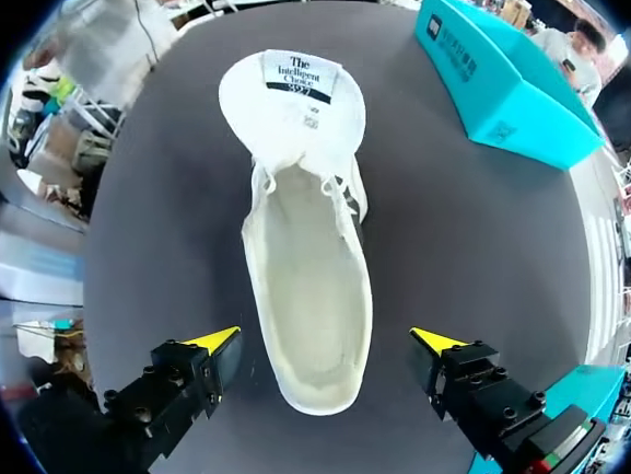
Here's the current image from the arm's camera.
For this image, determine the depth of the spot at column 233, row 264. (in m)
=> 0.238 m
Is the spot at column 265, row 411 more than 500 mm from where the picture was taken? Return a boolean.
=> false
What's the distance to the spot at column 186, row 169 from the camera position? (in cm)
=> 27.2 cm
